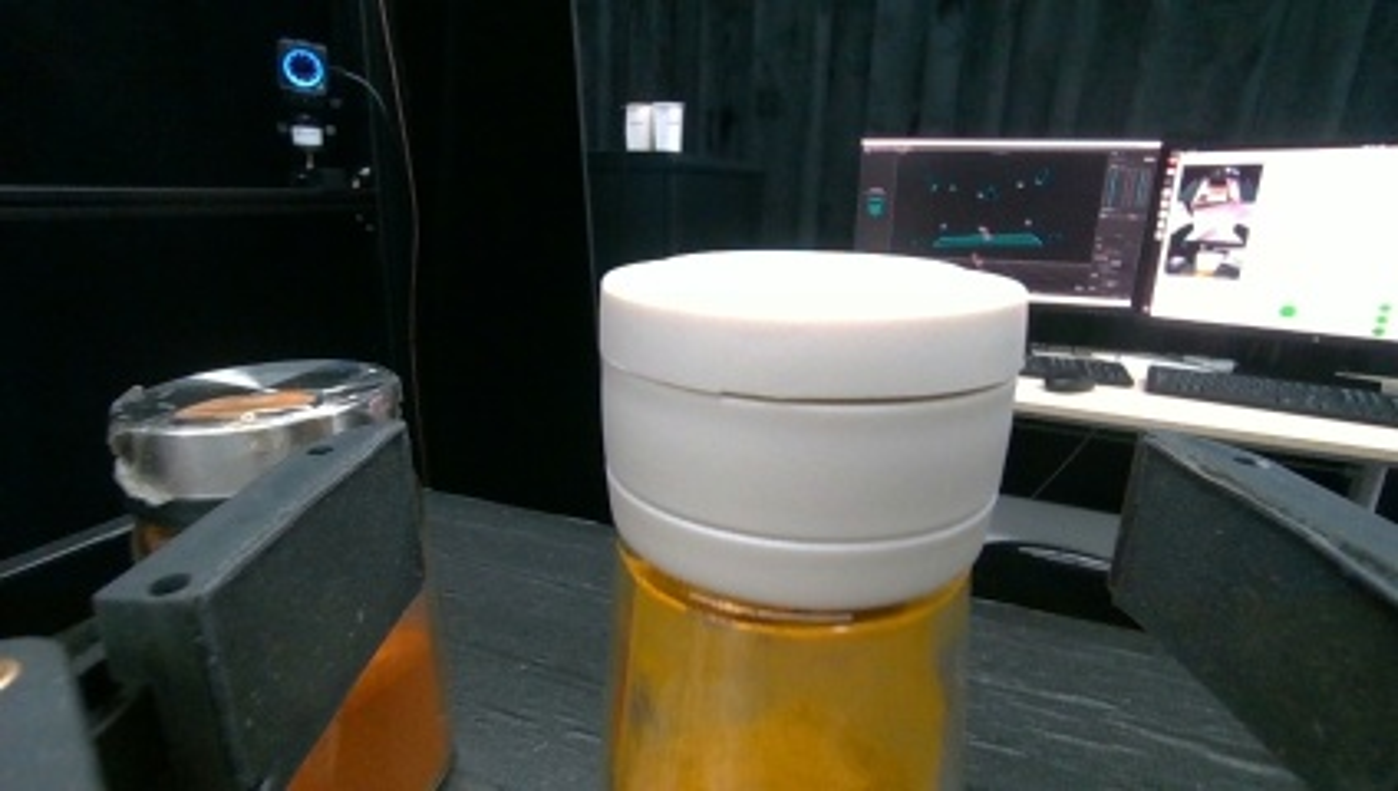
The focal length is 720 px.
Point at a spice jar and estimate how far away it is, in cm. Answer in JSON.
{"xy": [809, 370], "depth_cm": 7.6}
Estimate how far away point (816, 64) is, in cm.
216.9
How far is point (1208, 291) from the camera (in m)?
1.445
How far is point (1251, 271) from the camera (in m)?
1.415
